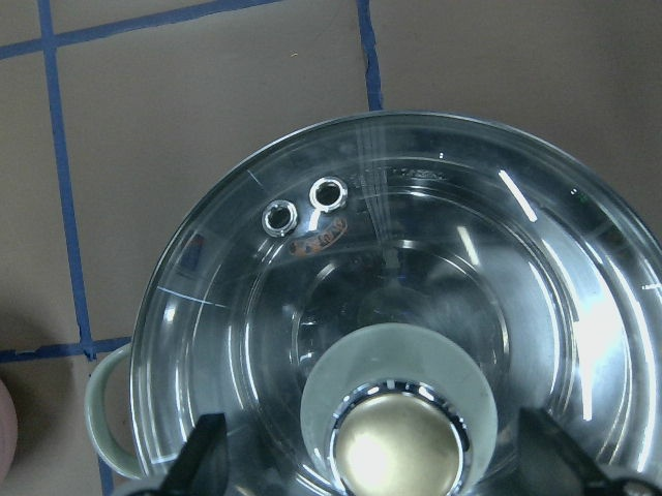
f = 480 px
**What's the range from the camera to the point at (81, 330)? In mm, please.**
368

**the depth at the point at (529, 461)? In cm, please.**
13.6

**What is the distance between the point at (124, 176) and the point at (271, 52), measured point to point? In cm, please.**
14.3

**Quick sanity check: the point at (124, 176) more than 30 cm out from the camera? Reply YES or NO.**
YES

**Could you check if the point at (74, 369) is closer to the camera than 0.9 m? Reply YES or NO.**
YES

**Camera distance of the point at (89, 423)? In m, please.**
0.239

